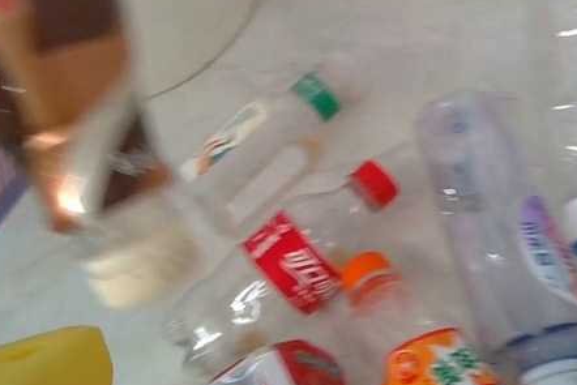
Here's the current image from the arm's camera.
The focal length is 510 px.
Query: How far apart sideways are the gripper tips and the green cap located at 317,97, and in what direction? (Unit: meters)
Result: Left: 0.030 m
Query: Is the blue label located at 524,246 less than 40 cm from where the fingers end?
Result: Yes
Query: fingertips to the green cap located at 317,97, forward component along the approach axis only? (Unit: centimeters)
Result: 29.6 cm
